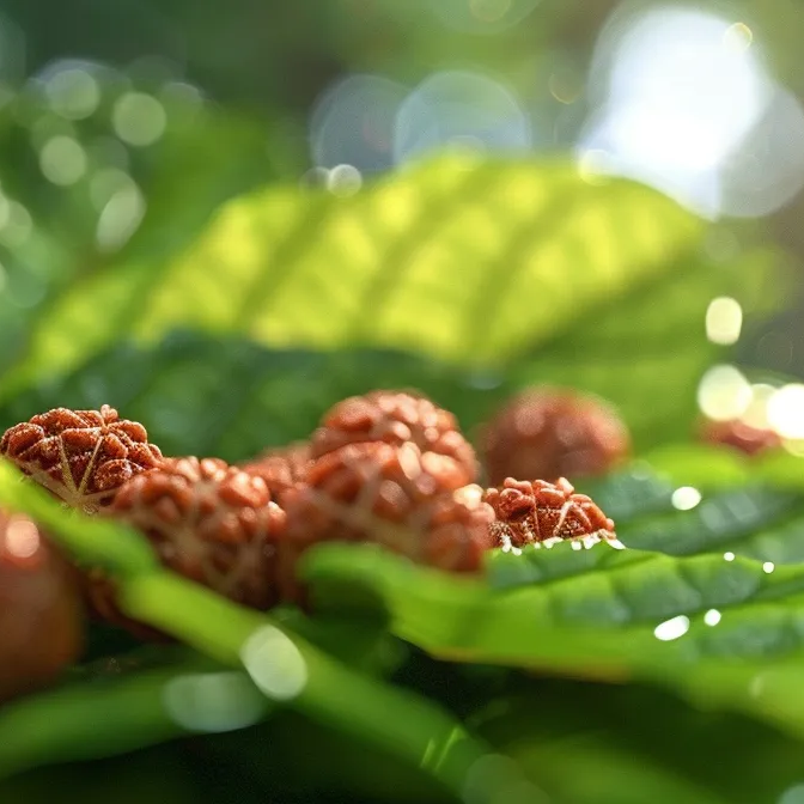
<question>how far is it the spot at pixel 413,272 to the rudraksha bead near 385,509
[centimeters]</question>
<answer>It's about 12 cm.</answer>
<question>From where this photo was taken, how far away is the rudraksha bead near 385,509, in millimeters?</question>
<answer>The depth is 180 mm.</answer>
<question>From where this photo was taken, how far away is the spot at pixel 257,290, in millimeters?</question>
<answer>Around 290 mm.</answer>
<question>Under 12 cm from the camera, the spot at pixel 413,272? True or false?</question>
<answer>False.</answer>
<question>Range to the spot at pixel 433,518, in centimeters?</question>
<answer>18 cm or so.</answer>
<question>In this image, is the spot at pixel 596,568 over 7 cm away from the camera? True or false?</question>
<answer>True.</answer>
